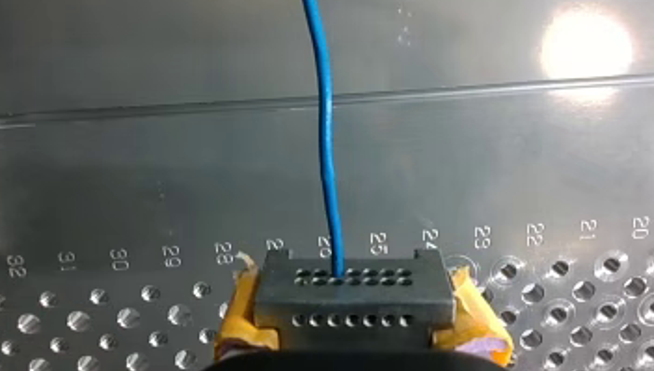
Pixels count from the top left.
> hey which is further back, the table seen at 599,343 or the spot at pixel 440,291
table seen at 599,343
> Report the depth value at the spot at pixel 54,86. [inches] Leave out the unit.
8.0
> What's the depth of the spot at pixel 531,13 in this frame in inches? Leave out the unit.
7.6
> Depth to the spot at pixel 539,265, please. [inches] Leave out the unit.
8.5
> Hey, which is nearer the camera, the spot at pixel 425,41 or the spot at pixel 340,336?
spot at pixel 340,336
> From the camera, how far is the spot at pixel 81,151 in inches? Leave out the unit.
8.2
